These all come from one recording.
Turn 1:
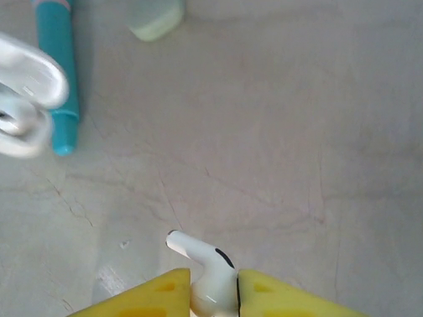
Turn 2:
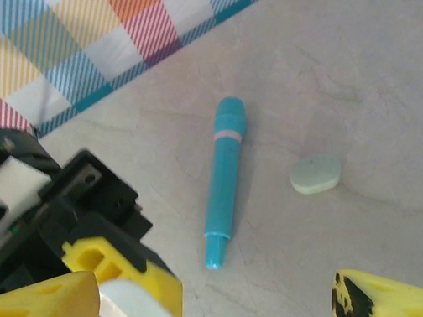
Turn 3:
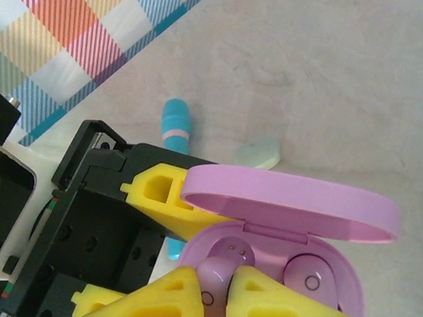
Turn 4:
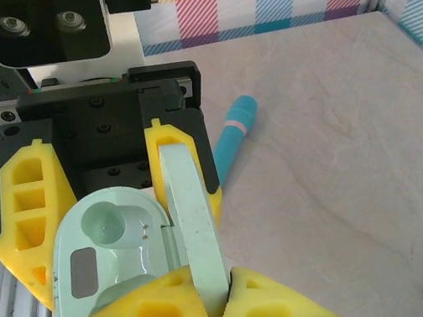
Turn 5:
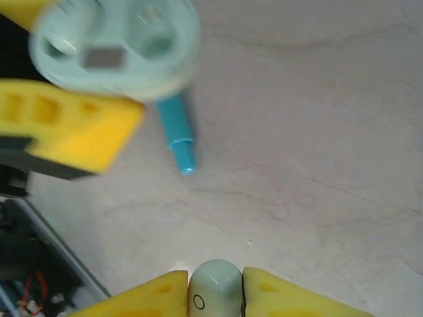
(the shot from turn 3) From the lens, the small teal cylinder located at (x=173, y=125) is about 46.9 cm away.
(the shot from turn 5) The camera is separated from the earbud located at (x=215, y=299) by 8.1 cm.
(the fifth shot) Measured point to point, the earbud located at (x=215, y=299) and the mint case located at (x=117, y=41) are 8.4 cm apart.
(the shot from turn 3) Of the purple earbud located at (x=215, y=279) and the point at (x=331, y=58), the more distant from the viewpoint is the point at (x=331, y=58).
